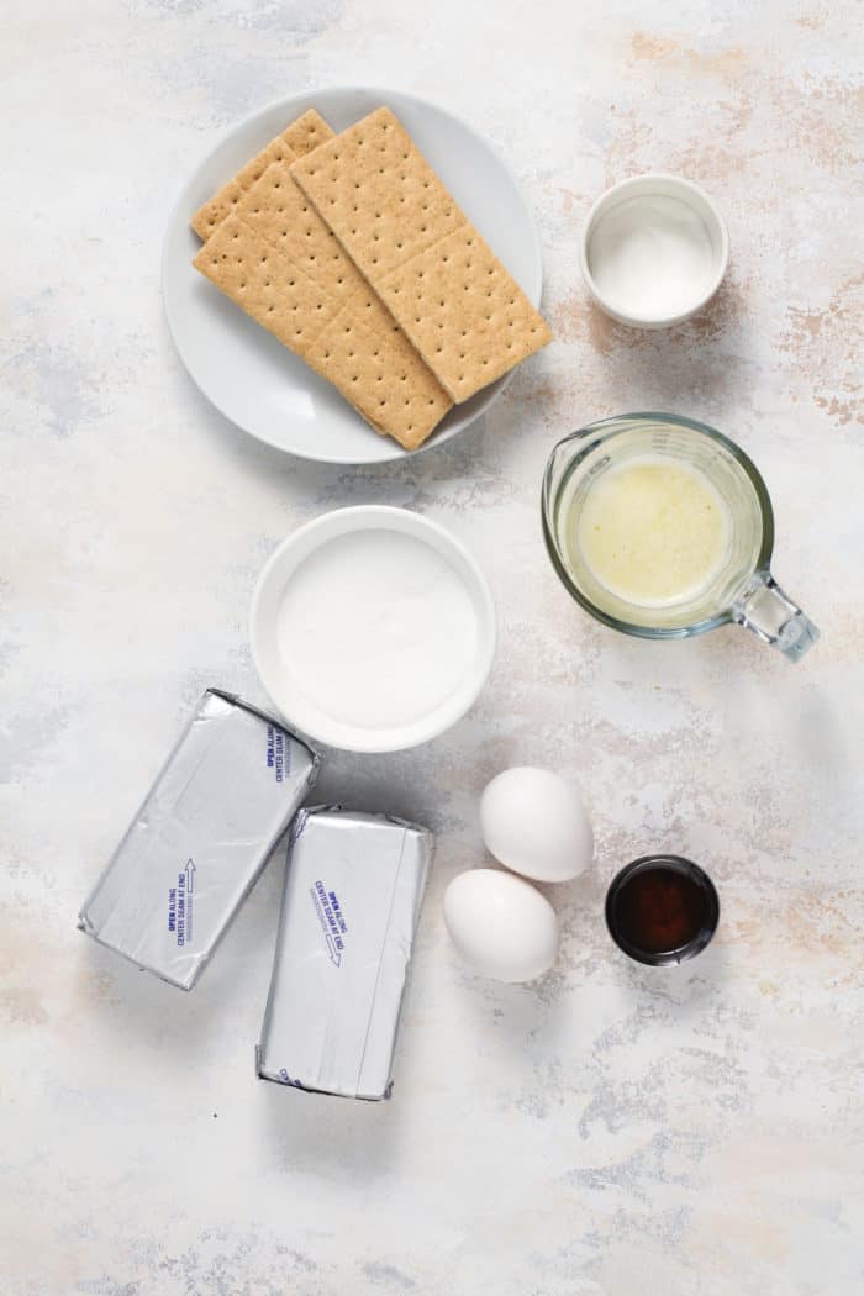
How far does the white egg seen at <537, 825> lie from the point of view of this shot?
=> 830 mm.
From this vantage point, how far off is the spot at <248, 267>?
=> 852 mm.
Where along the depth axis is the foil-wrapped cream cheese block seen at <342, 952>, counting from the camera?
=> 861 mm.
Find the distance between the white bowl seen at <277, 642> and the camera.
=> 848 mm.
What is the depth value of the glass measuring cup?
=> 825 mm.
